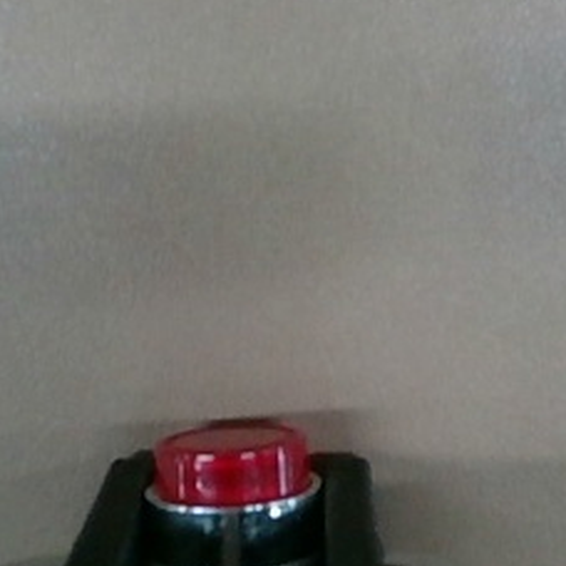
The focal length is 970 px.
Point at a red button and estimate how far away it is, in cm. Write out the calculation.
Location: (224, 465)
Opposite edges: (156, 470), (307, 460)
Apparent span = √((307 − 156)² + (470 − 460)²) = 151 px
True span ≈ 2.1 cm
Distance = focal length × true span / apparent span = 970 × 2.1 / 151 = 13.5 cm
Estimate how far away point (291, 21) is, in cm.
15.3
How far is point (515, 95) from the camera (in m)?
0.153
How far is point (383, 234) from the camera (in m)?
0.153
